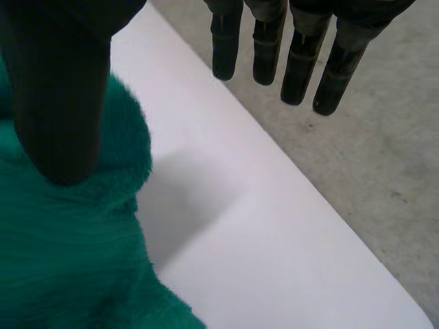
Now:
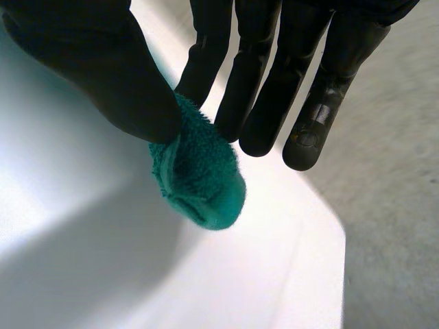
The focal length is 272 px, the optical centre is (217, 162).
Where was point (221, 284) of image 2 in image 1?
out of view
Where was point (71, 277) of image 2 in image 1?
out of view
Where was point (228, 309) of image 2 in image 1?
out of view
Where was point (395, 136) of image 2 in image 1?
out of view
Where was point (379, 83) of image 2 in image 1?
out of view
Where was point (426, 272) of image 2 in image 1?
out of view
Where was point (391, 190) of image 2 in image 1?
out of view
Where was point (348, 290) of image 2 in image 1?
out of view
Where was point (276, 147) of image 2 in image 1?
[339, 218]
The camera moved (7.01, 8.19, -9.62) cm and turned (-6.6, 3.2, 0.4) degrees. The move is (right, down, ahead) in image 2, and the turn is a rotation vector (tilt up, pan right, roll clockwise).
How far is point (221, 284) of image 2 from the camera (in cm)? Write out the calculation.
In image 1: out of view, so can't triangulate
Depth by eye ≈ 31.0 cm
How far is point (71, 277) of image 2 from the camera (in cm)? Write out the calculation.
In image 1: out of view, so can't triangulate
Depth by eye ≈ 21.8 cm
